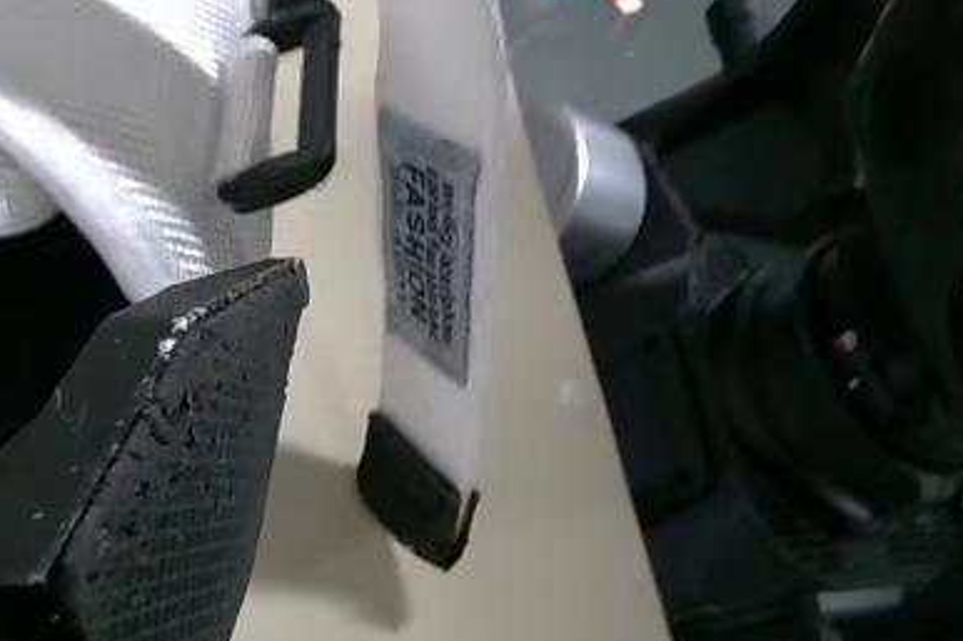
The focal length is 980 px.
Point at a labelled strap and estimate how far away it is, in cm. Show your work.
Pixel: (417, 505)
Edge pixels: (362, 452), (466, 541)
Span in pixels = √((466 - 362)² + (541 - 452)²) = 137 px
Real span ≈ 2.3 cm
Depth = focal length · real span / span in pixels = 980 · 2.3 / 137 = 16.5 cm
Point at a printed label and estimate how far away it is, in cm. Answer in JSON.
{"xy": [430, 170], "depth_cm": 13.5}
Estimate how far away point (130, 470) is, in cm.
6.4
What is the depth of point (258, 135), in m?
0.124
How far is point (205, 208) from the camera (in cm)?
12.4
